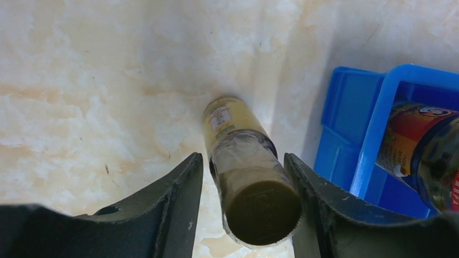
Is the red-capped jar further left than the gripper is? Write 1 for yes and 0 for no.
0
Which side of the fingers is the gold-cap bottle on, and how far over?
My estimate is 0.6 centimeters to the right.
